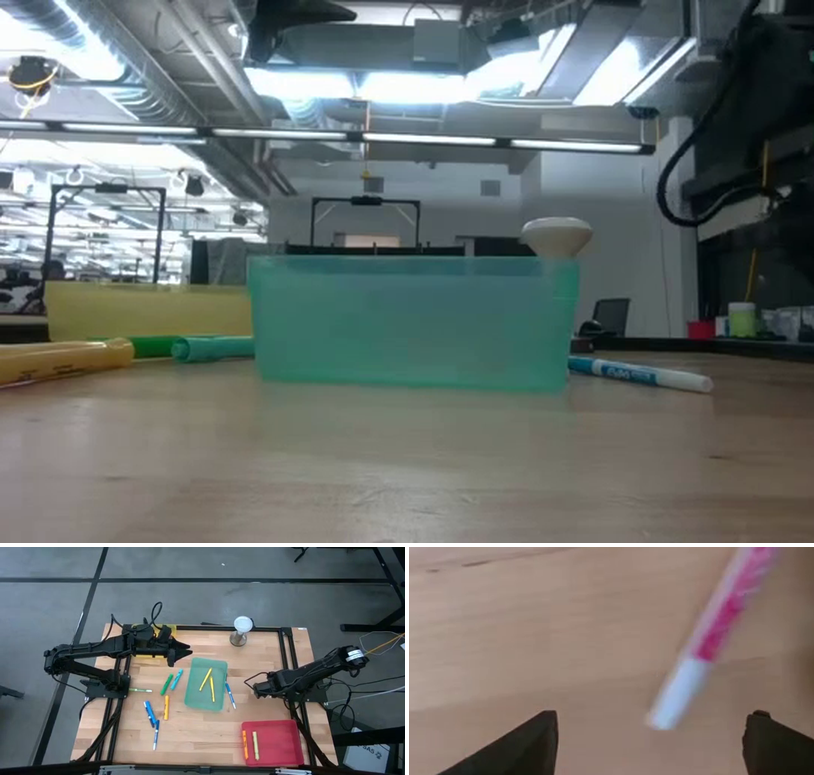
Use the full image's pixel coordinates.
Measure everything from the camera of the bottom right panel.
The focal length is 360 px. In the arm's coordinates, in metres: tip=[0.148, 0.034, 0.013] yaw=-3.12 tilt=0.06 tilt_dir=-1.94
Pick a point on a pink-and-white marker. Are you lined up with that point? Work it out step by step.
Pink-and-white marker: pixel (734, 603)
Where the gripper would land: (650, 703)
Offset right in the image ≈ 0.026 m
Offset up in the image ≈ 0.033 m
Image right, in the arm's axes = (cos(yaw), sin(yaw)) = (cos(-3.12), sin(-3.12)) = (-1.000, -0.022)
Image up, in the arm's axes = (-sin(yaw), cos(yaw)) = (0.022, -1.000)
Move = offset right × image right + offset up × image up = 0.026 × (-1.000, -0.022) + 0.033 × (0.022, -1.000) = (-0.025, -0.034) m
Goal = tip + move = (0.148, 0.034) + (-0.025, -0.034) = (0.123, 0.000) m
Distance to move = √((-0.025)² + (-0.034)²) = 0.042 m
Lined up (within 0.02 m)? 0.042 ≥ 0.02, so no
